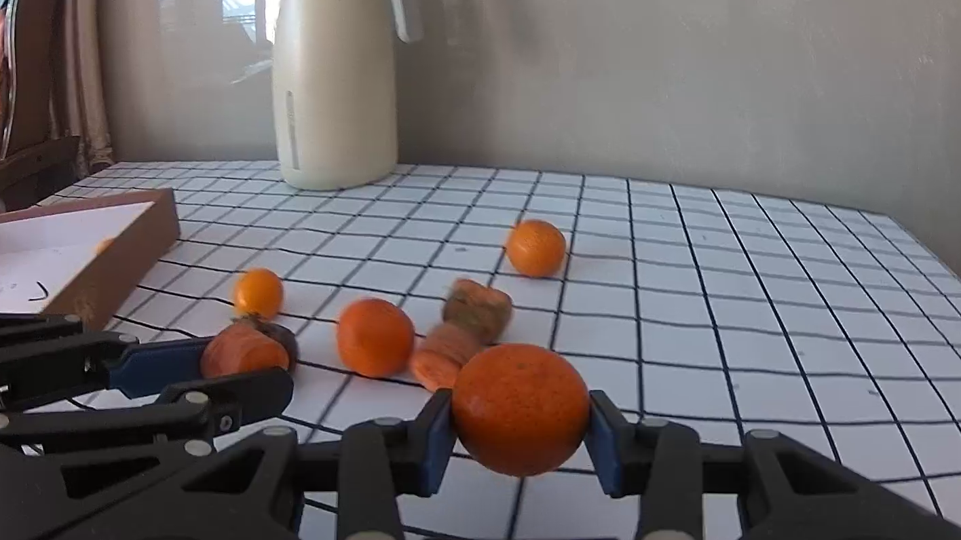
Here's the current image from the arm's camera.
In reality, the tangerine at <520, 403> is 35 mm wide.
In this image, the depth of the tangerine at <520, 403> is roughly 123 mm.
